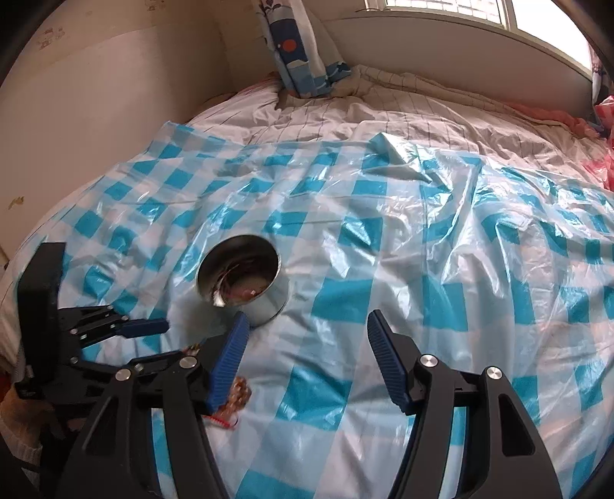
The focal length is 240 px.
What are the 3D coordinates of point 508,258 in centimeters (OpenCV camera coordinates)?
(22.7, 0.1, 19.6)

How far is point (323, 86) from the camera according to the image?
74.5 cm

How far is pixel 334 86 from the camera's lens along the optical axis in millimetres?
769

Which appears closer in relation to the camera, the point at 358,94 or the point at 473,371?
the point at 473,371

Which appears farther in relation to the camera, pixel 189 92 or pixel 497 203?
pixel 189 92

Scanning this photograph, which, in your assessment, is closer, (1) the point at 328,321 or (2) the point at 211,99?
(1) the point at 328,321

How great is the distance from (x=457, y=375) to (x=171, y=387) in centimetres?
10.2

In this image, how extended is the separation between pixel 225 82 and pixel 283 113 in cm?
58.7

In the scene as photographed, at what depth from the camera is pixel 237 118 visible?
0.636m

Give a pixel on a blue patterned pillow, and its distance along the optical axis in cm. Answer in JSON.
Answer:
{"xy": [299, 58], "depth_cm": 65.3}

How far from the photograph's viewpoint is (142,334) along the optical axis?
188 millimetres

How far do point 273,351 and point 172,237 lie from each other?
0.285m

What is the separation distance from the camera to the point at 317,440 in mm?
145

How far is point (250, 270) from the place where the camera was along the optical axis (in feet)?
0.934

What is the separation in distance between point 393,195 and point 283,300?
239mm

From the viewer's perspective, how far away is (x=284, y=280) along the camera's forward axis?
25.1 cm

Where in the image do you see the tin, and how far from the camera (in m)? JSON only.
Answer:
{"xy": [242, 284], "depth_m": 0.276}

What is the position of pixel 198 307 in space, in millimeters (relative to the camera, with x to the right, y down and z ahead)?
(-136, 62, 266)

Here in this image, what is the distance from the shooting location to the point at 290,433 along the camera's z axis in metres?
0.151
